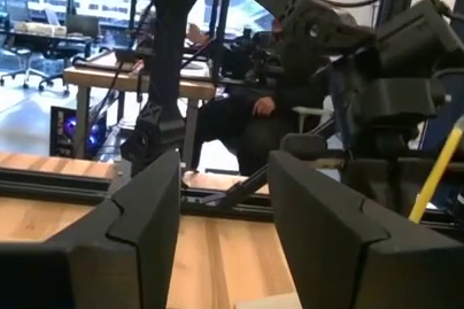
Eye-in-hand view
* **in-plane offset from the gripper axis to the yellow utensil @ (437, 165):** 20.7 centimetres right, 10.7 centimetres down
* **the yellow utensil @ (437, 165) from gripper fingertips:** 30.4 centimetres
